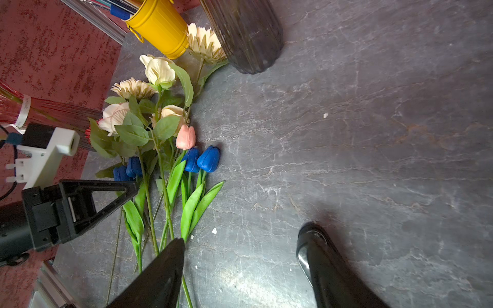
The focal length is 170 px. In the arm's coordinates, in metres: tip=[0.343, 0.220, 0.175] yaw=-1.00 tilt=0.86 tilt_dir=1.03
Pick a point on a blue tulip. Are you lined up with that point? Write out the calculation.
Blue tulip: pixel (208, 162)
Spot straight below the gripper: (299, 224)
Offset right in the image ≈ -0.135 m
Offset up in the image ≈ 0.086 m
Image right, in the arm's axes = (cos(yaw), sin(yaw)) = (cos(-1.00), sin(-1.00)) = (0.540, -0.841)
Image up, in the arm's axes = (-sin(yaw), cos(yaw)) = (0.841, 0.540)
Move = offset right × image right + offset up × image up = -0.135 × (0.540, -0.841) + 0.086 × (0.841, 0.540) = (-0.001, 0.160) m
Goal = tip + move = (0.343, 0.220) + (-0.001, 0.160) = (0.342, 0.380) m
Distance to move = √((-0.001)² + 0.160²) = 0.160 m
Lined up (within 0.02 m)? 0.160 ≥ 0.02, so no
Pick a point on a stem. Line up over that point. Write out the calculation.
Stem: pixel (139, 152)
Spot straight below the gripper: (299, 224)
Offset right in the image ≈ -0.312 m
Offset up in the image ≈ 0.121 m
Image right, in the arm's axes = (cos(yaw), sin(yaw)) = (cos(-1.00), sin(-1.00)) = (0.540, -0.841)
Image up, in the arm's axes = (-sin(yaw), cos(yaw)) = (0.841, 0.540)
Move = offset right × image right + offset up × image up = -0.312 × (0.540, -0.841) + 0.121 × (0.841, 0.540) = (-0.067, 0.328) m
Goal = tip + move = (0.343, 0.220) + (-0.067, 0.328) = (0.276, 0.548) m
Distance to move = √((-0.067)² + 0.328²) = 0.335 m
Lined up before moving (within 0.02 m)? 0.335 ≥ 0.02, so no
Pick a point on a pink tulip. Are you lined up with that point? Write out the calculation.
Pink tulip: pixel (185, 138)
Spot straight below the gripper: (299, 224)
Offset right in the image ≈ -0.188 m
Offset up in the image ≈ 0.133 m
Image right, in the arm's axes = (cos(yaw), sin(yaw)) = (cos(-1.00), sin(-1.00)) = (0.540, -0.841)
Image up, in the arm's axes = (-sin(yaw), cos(yaw)) = (0.841, 0.540)
Move = offset right × image right + offset up × image up = -0.188 × (0.540, -0.841) + 0.133 × (0.841, 0.540) = (0.010, 0.230) m
Goal = tip + move = (0.343, 0.220) + (0.010, 0.230) = (0.353, 0.450) m
Distance to move = √(0.010² + 0.230²) = 0.230 m
Lined up (within 0.02 m)? 0.230 ≥ 0.02, so no
